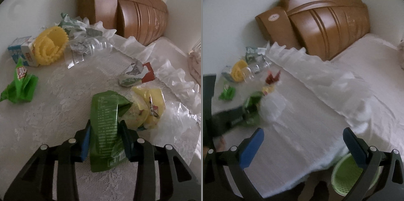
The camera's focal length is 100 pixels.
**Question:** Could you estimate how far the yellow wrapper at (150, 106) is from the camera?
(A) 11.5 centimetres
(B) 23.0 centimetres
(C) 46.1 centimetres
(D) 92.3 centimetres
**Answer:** (A) 11.5 centimetres

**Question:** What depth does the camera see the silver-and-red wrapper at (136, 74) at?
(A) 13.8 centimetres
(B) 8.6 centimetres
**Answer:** (A) 13.8 centimetres

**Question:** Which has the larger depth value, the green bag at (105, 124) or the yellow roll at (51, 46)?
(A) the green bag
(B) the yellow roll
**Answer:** (B) the yellow roll

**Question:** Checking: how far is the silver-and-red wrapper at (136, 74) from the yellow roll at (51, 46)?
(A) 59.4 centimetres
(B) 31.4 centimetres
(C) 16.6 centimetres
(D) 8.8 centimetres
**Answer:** (C) 16.6 centimetres

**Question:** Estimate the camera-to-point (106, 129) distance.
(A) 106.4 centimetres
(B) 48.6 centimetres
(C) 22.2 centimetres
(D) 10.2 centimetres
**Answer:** (D) 10.2 centimetres

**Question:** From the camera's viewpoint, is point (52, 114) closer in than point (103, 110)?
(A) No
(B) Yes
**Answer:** (A) No

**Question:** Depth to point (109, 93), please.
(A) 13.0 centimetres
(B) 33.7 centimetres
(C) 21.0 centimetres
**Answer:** (A) 13.0 centimetres

